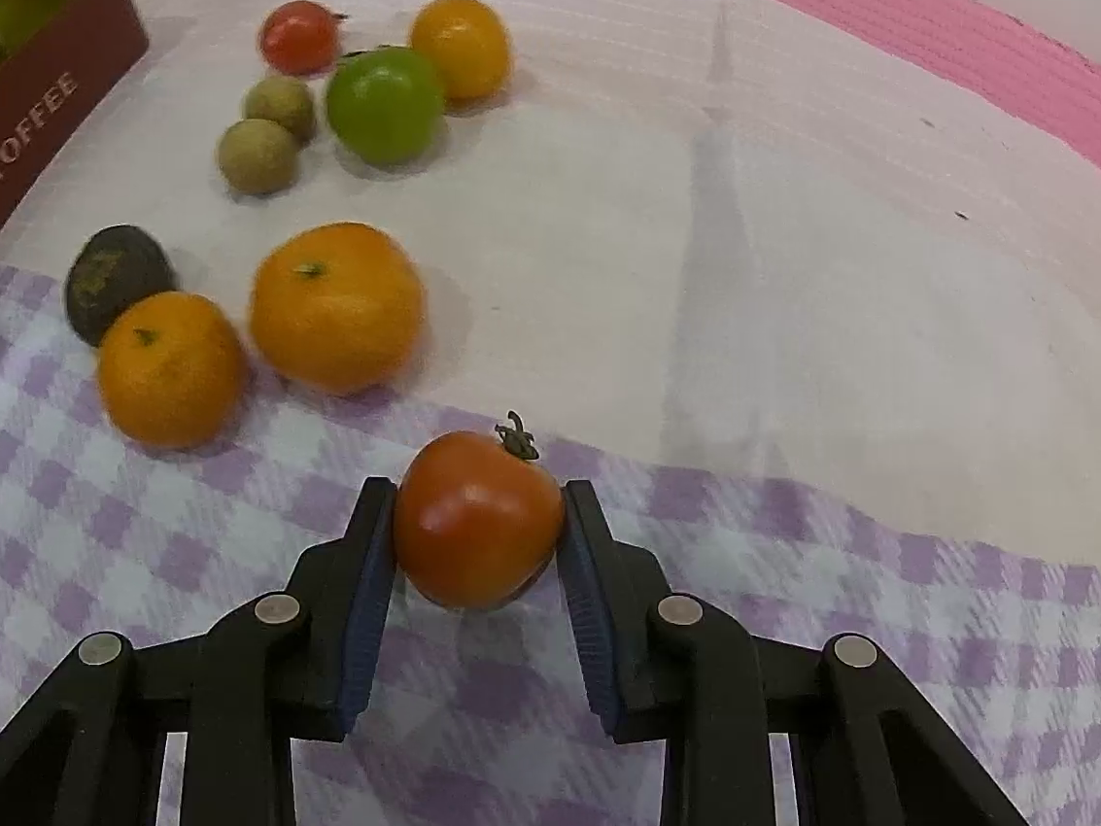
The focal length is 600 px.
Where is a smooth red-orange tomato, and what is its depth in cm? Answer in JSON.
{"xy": [480, 517], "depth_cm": 10.1}
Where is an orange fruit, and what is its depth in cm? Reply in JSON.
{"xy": [339, 298], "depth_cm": 12.3}
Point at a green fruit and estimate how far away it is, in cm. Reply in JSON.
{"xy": [383, 96], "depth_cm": 16.2}
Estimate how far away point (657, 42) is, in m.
0.22
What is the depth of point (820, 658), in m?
0.07
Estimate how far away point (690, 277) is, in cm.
15.8
